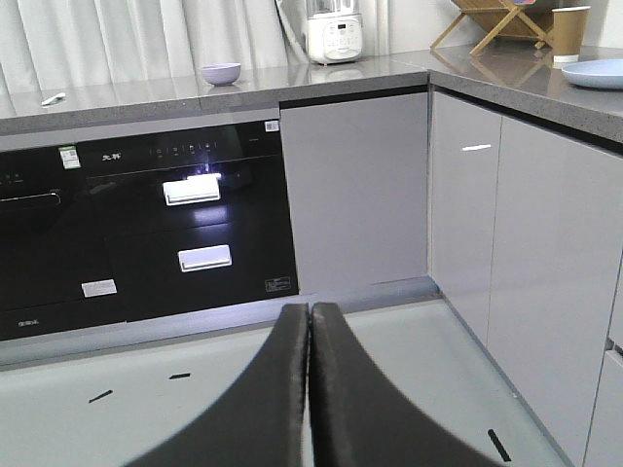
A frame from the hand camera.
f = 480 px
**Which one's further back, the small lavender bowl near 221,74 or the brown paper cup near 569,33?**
Looks like the small lavender bowl.

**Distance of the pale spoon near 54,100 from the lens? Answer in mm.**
The depth is 1550 mm.

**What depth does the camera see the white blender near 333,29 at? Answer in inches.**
Maybe 69.5 in.

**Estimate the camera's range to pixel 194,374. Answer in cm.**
Somewhere near 154.4 cm.

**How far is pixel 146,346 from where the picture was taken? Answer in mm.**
Its depth is about 1694 mm.

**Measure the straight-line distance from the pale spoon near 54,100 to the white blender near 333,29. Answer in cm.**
Around 97.4 cm.

